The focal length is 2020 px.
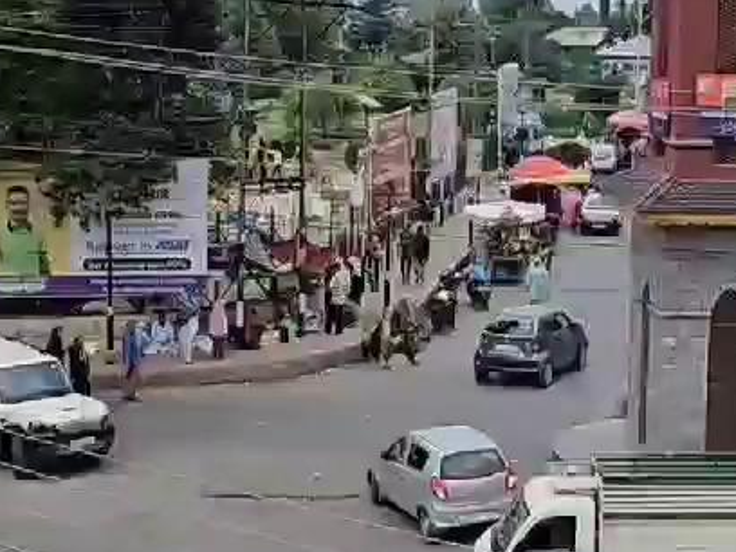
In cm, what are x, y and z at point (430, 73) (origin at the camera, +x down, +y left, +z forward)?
(-517, -159, 5134)

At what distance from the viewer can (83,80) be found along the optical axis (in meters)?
35.6

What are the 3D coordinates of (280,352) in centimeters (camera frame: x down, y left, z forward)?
(139, 158, 3711)

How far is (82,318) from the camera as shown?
38.2 meters

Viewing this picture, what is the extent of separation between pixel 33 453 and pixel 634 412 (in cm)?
810

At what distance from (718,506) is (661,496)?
1.88ft

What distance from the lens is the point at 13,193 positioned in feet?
119

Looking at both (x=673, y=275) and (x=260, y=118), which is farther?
(x=260, y=118)

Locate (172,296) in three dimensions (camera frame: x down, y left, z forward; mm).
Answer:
(366, 3532, 36917)

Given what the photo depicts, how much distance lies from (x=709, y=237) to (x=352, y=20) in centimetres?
5579

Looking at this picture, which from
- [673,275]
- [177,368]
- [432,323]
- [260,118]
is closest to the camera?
[673,275]

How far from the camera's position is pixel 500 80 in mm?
60233

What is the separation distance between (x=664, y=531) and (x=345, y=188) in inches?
1258

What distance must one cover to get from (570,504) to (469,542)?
439cm

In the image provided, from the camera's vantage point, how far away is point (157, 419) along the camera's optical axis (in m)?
31.6

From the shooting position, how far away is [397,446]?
2561 centimetres

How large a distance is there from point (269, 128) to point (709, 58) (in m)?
41.3

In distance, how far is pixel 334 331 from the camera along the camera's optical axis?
39.6 m

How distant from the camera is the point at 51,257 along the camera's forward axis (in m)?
36.3

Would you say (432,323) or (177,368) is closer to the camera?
(177,368)

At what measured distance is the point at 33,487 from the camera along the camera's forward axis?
26.6 m

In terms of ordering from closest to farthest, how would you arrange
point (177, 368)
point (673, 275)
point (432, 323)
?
point (673, 275)
point (177, 368)
point (432, 323)
